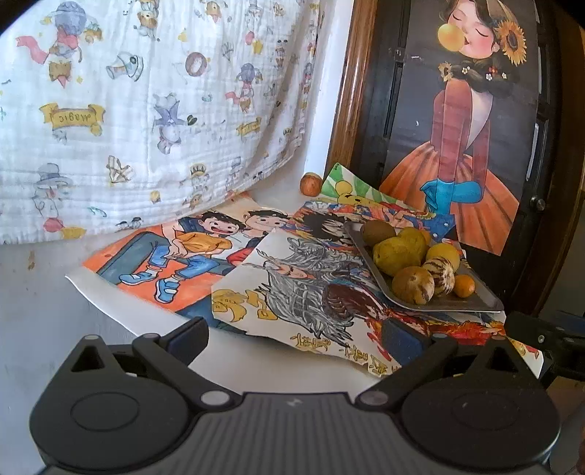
**How much distance separates the camera from the metal tray near (472,303) in centimeters?**
32.2 cm.

**between the patterned white cloth near (146,110) and the surface at (350,141) which is further from camera**
The surface at (350,141).

**Along the viewing direction, how far away is the surface at (69,290) in centimeters?**
20.1 cm.

**How much distance separates the camera from the surface at (320,68) in centimeters?**
71.0 cm.

